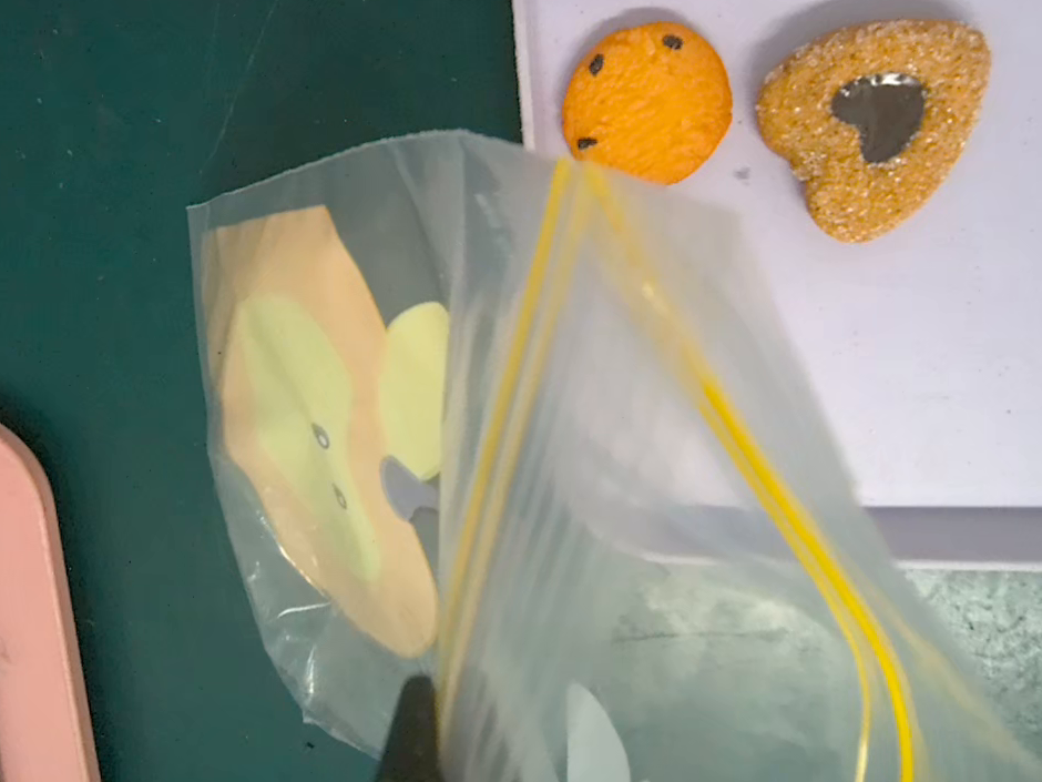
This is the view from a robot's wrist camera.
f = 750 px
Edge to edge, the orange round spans 0.04m.
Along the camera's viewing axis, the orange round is 0.19m out.
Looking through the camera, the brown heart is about 0.18m away.
